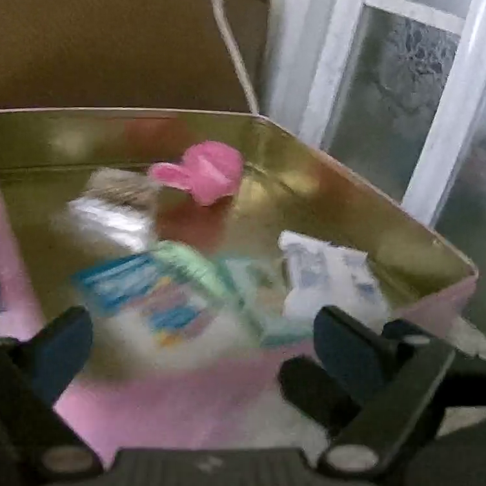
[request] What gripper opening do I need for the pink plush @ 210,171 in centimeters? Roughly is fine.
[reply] It's about 7 centimetres across.
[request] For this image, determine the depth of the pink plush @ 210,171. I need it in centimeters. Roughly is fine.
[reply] Its depth is about 43 centimetres.
